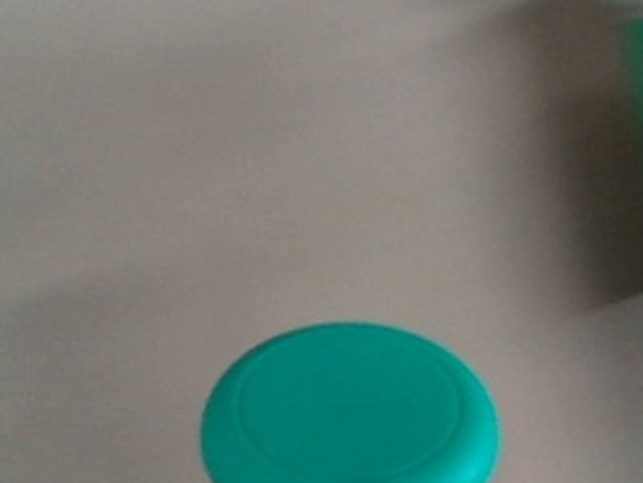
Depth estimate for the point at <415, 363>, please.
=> ~129 millimetres
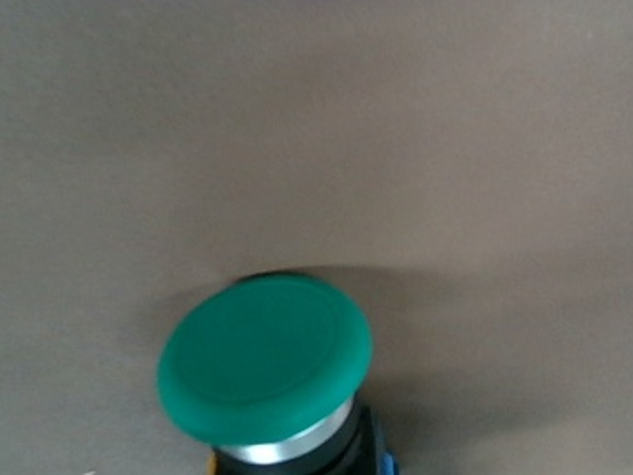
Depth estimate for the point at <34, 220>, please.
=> ~131 millimetres
